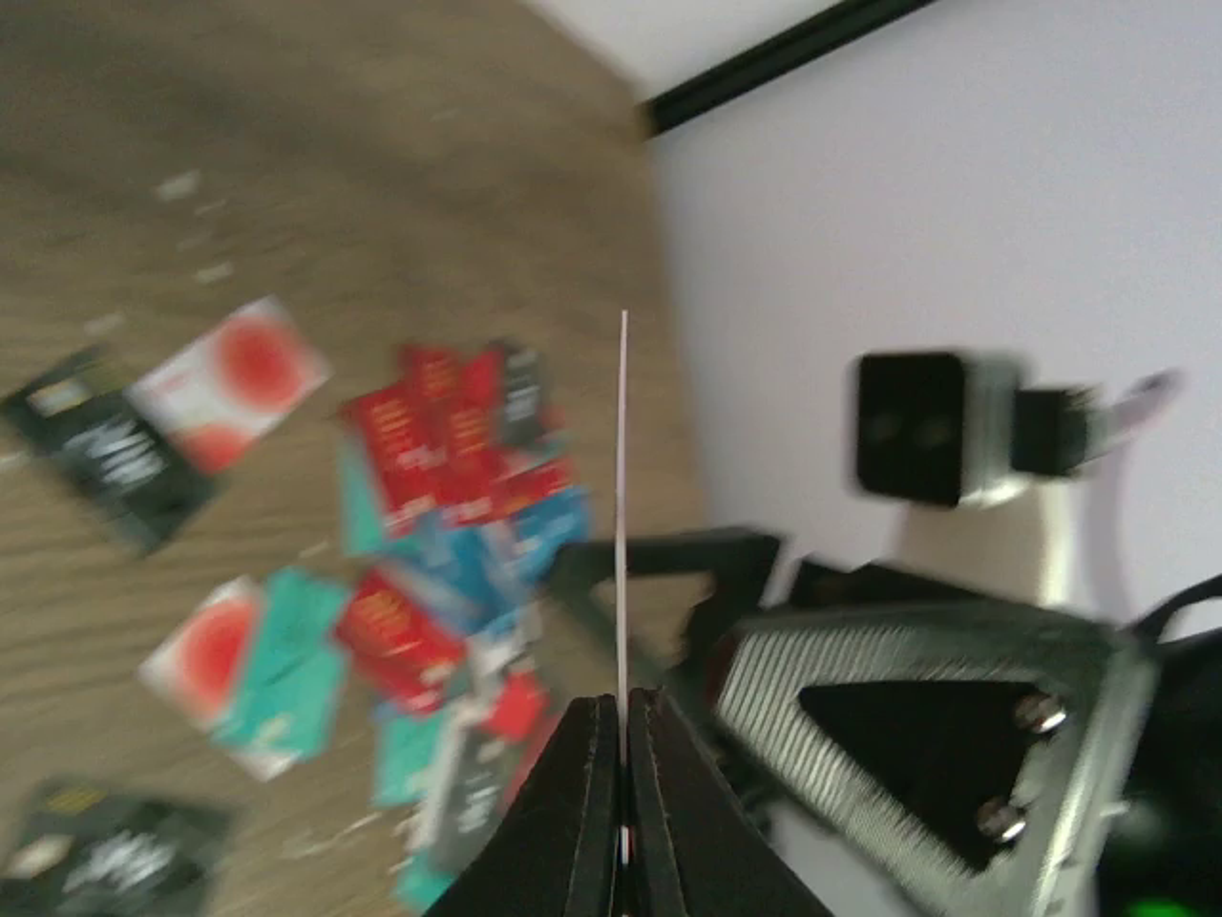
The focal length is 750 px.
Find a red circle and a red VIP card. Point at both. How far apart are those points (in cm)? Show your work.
Red circle: at (260, 371), depth ≈ 39.2 cm
Red VIP card: at (405, 654), depth ≈ 43.6 cm
Offset in the image plane ≈ 17.2 cm
Depth offset = 43.6 - 39.2 = 4.4 cm
Total distance = √(offset in the image plane² + depth offset²) = √(17.2² + 4.4²) = 17.8 cm
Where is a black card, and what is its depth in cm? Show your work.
Position in the image: (79, 419)
Edges: (44, 373), (175, 529)
Apparent size = √((175 - 44)² + (529 - 373)²) = 204 px
True size ≈ 8.4 cm
Distance = focal length · true size / apparent size = 750 · 8.4 / 204 = 30.9 cm
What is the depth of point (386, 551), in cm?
43.7
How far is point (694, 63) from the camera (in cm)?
80.0
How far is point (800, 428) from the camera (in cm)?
76.5
